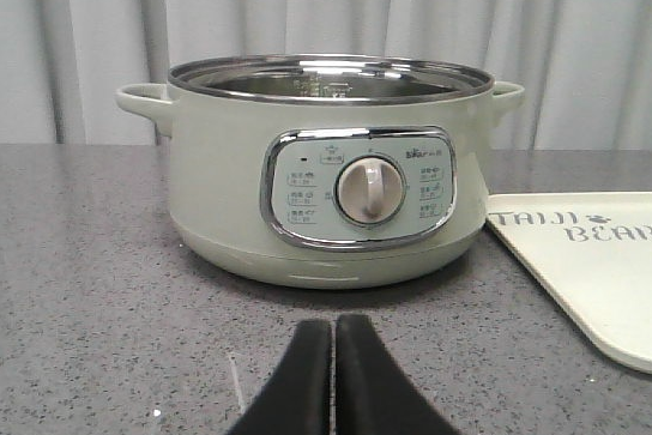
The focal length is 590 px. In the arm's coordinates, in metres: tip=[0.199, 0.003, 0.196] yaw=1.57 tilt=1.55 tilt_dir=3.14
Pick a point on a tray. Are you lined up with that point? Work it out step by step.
Tray: pixel (641, 282)
Going straight down, the gripper lands: below the image
Gap right in the image ≈ 0.224 m
Gap up in the image ≈ 0.259 m
Image right, in the arm's axes = (cos(yaw), sin(yaw)) = (cos(1.57), sin(1.57)) = (0.001, 1.000)
Image up, in the arm's axes = (-sin(yaw), cos(yaw)) = (-1.000, 0.001)
Move = gap right × image right + gap up × image up = 0.224 × (0.001, 1.000) + 0.259 × (-1.000, 0.001) = (-0.259, 0.224) m
Goal = tip + move = (0.199, 0.003) + (-0.259, 0.224) = (-0.060, 0.227) m
Distance to move = √((-0.259)² + 0.224²) = 0.342 m
Lined up (within 0.02 m)? 0.342 ≥ 0.02, so no
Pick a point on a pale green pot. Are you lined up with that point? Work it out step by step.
Pale green pot: pixel (217, 203)
Going straight down, the gripper lands: below the image
Gap right in the image ≈ -0.064 m
Gap up in the image ≈ 0.249 m
Image right, in the arm's axes = (cos(yaw), sin(yaw)) = (cos(1.57), sin(1.57)) = (0.001, 1.000)
Image up, in the arm's axes = (-sin(yaw), cos(yaw)) = (-1.000, 0.001)
Move = gap right × image right + gap up × image up = -0.064 × (0.001, 1.000) + 0.249 × (-1.000, 0.001) = (-0.249, -0.064) m
Goal = tip + move = (0.199, 0.003) + (-0.249, -0.064) = (-0.050, -0.061) m
Distance to move = √((-0.249)² + (-0.064)²) = 0.257 m
Lined up (within 0.02 m)? 0.257 ≥ 0.02, so no
